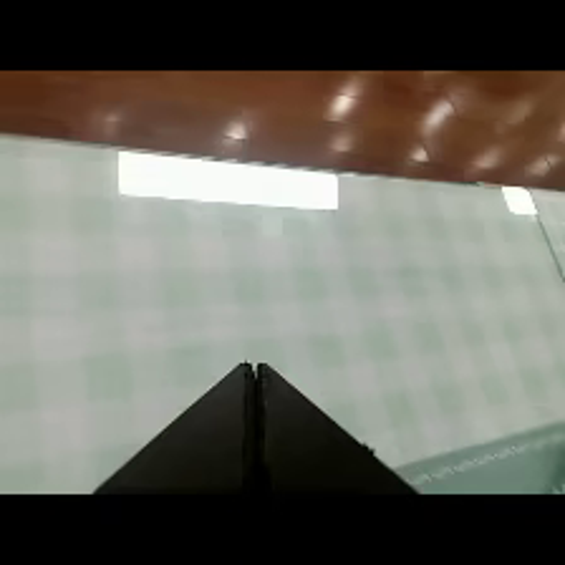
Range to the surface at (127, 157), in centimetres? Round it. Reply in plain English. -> In this image, the depth of the surface at (127, 157) is roughly 60 cm.
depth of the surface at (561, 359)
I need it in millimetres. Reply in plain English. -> The distance from the camera to the surface at (561, 359) is 815 mm.
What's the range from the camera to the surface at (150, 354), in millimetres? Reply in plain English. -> From the lens, the surface at (150, 354) is about 536 mm away.
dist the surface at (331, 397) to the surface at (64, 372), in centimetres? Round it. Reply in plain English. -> The distance separating the surface at (331, 397) and the surface at (64, 372) is roughly 26 cm.
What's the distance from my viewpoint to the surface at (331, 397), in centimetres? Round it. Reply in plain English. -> The surface at (331, 397) is at a depth of 61 cm.
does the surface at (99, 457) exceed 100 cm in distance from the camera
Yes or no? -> No.
